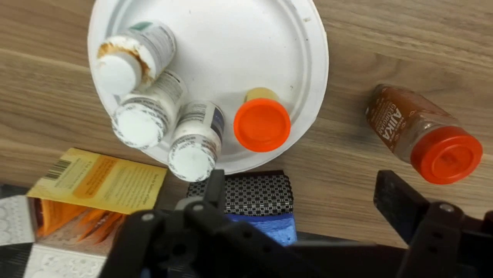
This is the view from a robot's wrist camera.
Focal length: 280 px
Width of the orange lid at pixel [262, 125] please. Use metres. 0.051
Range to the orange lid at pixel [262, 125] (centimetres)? 24.9
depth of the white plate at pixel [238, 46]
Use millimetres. 267
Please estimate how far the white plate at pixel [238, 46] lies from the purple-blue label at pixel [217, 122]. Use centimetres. 7.4
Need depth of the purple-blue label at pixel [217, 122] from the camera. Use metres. 0.270
